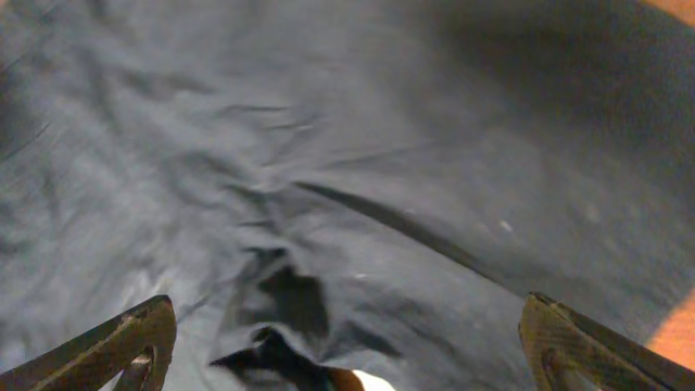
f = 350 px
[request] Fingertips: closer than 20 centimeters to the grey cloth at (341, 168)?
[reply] yes
